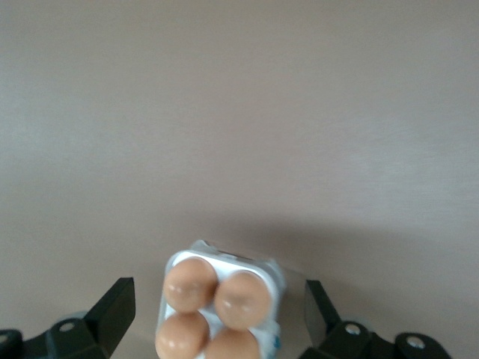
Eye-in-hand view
To have my jaws aim straight at the box @ (218, 303), which way in my camera view: up or down?
=> Needs to go down.
What is the depth gap between the gripper fingertips and the box @ (218, 303), along the approach direction only? No need to be exact.
=> About 3cm along the axis.
